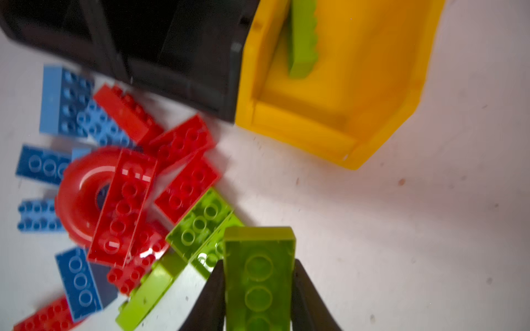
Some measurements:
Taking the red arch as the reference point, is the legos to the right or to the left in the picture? right
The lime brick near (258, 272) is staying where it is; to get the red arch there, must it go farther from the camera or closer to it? closer
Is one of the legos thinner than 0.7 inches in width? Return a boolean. false
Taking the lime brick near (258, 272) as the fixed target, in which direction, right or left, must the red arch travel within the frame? right
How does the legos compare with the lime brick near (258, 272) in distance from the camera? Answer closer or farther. farther
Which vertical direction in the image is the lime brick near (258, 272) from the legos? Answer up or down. down
